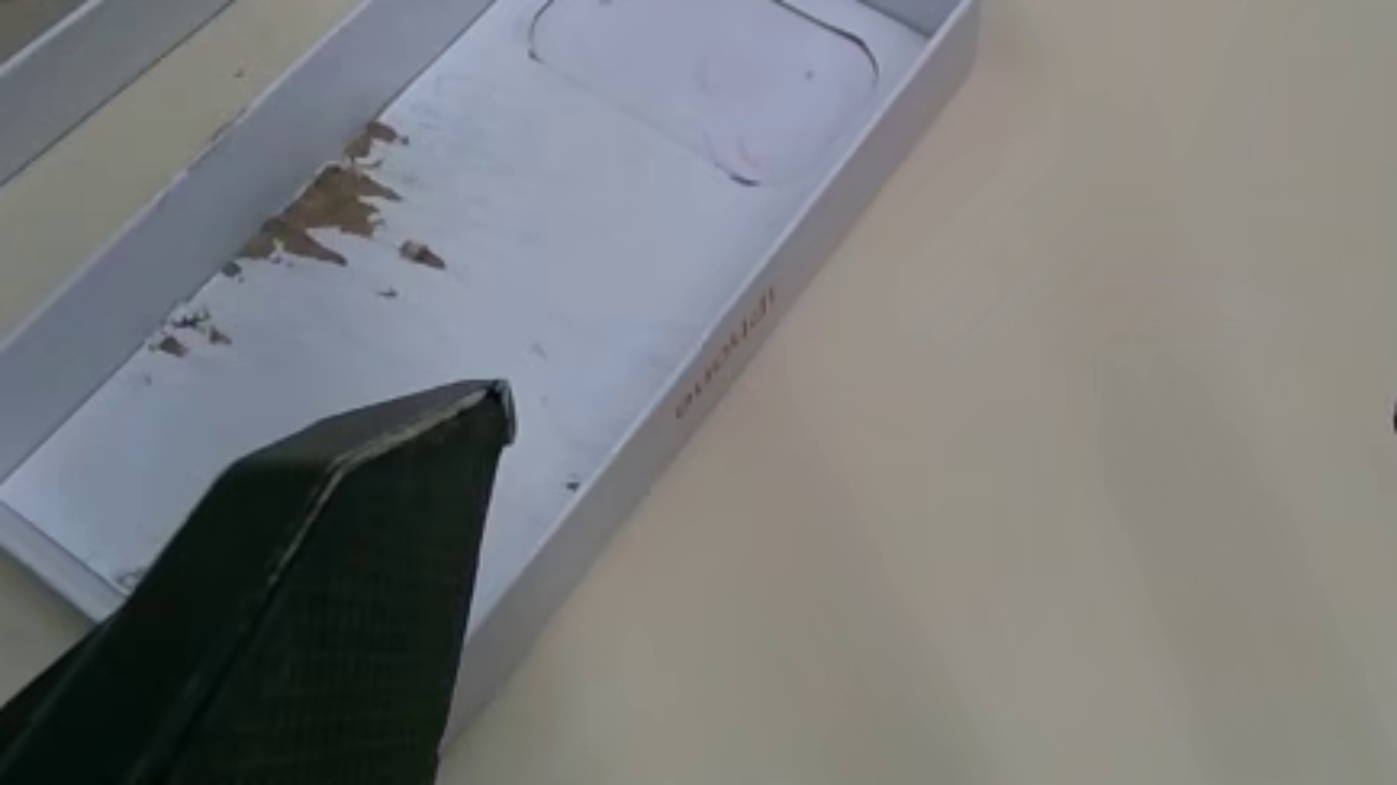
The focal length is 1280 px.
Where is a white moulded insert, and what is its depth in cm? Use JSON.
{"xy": [561, 172], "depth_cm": 26.0}
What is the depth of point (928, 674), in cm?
21.1
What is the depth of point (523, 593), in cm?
20.1
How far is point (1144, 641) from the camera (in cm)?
21.1
